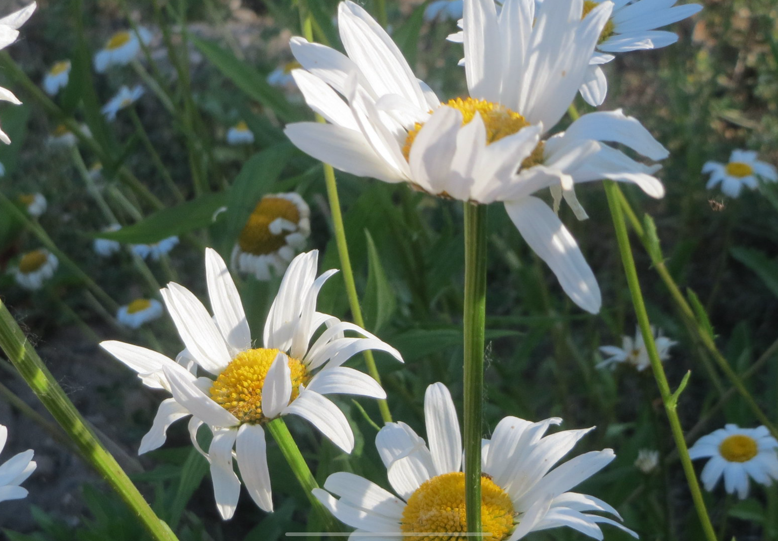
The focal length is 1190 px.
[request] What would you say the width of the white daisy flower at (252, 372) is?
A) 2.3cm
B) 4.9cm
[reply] B)
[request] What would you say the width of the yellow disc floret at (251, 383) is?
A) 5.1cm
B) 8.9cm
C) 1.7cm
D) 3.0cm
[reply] C)
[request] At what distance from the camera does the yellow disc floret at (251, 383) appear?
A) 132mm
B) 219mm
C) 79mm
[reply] B)
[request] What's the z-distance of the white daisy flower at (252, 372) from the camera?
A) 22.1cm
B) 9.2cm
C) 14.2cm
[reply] A)
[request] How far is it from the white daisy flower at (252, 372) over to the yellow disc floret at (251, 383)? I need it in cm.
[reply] 0.3cm.
